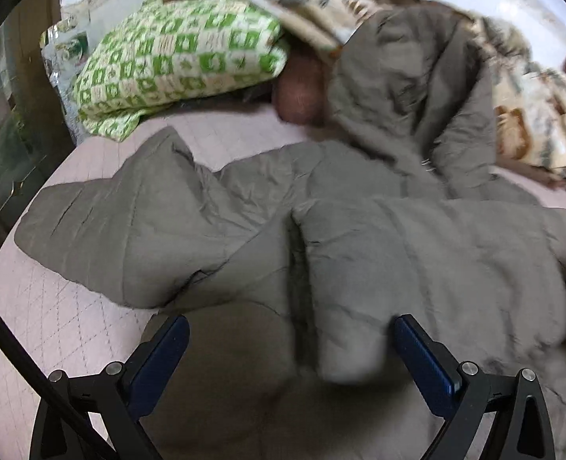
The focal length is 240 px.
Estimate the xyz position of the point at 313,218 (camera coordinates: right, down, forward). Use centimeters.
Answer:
(1.9, -0.7, 14.8)

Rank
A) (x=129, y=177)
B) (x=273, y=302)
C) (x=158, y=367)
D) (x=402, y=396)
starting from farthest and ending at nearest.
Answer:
1. (x=129, y=177)
2. (x=273, y=302)
3. (x=402, y=396)
4. (x=158, y=367)

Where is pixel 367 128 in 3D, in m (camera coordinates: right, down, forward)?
(0.101, -0.125, 0.266)

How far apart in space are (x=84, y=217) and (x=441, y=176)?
43.4cm

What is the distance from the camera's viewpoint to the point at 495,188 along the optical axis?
22.7 centimetres

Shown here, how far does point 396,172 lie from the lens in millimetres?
241

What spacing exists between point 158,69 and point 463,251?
1.562ft

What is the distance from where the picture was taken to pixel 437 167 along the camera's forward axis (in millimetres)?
256

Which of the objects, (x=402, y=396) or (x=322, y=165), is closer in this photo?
(x=402, y=396)

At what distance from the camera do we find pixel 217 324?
5.25 inches

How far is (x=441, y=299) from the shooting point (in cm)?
11.6

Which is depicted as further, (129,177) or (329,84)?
(329,84)

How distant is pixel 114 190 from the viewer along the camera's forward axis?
21.6 centimetres

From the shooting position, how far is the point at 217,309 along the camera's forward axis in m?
0.140

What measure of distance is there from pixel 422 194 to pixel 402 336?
0.178m

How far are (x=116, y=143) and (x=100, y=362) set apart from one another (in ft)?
1.372

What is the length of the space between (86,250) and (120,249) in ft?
0.263

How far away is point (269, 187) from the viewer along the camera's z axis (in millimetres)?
230

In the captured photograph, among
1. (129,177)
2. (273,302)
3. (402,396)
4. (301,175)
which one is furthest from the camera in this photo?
(301,175)

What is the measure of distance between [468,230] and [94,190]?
1.388 feet

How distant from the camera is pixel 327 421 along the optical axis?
0.094 m

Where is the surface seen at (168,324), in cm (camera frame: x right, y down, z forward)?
(-5.0, 4.0, 9.2)
